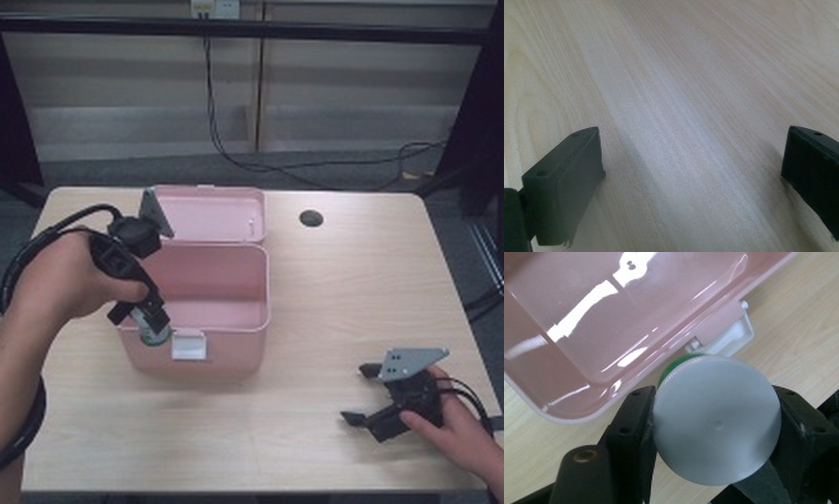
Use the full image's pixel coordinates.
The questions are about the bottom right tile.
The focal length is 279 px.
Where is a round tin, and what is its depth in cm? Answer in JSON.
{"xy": [714, 429], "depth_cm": 8.5}
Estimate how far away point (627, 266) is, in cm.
26.0
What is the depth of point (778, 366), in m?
0.309
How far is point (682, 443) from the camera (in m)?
0.085
